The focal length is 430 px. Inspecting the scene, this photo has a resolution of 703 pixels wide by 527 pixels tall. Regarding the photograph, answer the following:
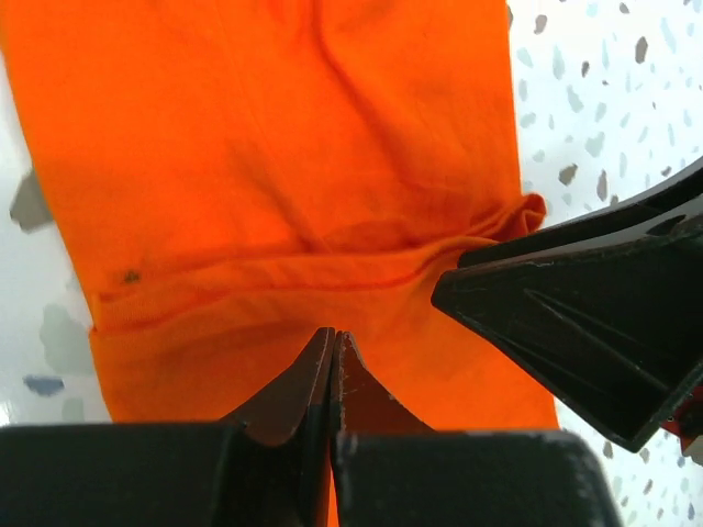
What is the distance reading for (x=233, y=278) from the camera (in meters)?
0.15

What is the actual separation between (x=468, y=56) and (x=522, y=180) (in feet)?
0.26

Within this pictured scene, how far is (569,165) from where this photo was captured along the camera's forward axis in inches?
10.69

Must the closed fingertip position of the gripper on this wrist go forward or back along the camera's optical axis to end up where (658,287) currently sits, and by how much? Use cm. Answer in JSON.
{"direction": "back", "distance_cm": 2.9}

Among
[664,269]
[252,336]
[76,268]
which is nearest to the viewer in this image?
[664,269]

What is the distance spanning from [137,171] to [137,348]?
59 mm

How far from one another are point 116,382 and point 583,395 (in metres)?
0.15

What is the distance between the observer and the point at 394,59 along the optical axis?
0.602ft

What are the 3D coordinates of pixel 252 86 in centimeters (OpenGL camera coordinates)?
(-3.8, 6.5, -15.3)

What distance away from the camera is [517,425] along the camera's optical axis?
24.6cm

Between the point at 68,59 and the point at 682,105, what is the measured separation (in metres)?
0.41

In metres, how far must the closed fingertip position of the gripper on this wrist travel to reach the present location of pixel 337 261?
0.03

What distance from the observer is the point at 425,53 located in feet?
0.63

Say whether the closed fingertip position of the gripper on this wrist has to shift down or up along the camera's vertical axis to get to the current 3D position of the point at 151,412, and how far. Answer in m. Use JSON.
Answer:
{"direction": "down", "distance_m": 0.027}

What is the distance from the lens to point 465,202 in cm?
20.2

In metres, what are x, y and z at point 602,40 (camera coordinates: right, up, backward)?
(0.158, 0.147, -0.274)

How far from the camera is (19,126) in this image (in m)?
0.13

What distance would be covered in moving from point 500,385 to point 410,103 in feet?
0.51

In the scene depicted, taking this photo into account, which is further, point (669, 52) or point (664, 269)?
point (669, 52)

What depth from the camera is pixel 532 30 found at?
241 mm

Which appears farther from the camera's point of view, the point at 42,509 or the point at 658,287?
the point at 658,287

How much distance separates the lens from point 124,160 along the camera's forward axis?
14.0 cm

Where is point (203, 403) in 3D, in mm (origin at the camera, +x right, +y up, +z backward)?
(-57, -51, -158)

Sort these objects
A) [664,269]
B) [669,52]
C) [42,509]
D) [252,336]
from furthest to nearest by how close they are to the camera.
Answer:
[669,52] > [252,336] > [664,269] > [42,509]

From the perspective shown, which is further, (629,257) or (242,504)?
(629,257)

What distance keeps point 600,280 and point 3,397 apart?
0.635 feet

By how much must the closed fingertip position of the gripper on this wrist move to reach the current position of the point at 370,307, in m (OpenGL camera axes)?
(0.013, 0.007, -0.029)
